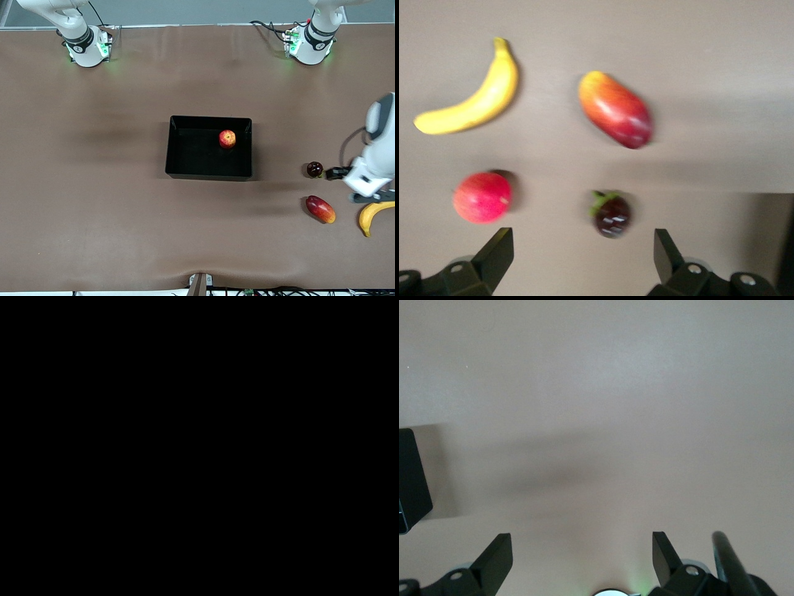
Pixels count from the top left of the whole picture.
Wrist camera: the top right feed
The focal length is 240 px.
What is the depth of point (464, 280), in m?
0.10
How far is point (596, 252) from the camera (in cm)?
40.5
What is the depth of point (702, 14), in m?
0.32
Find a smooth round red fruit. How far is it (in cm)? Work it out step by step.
Location: (481, 198)
Endpoints: (480, 172), (484, 223)
Apparent size = sqrt((484 - 480)^2 + (223 - 172)^2) = 51 px
Real size: about 7.5 cm
Distance = focal length * real size / apparent size = 240 * 7.5 / 51 = 35.3 cm
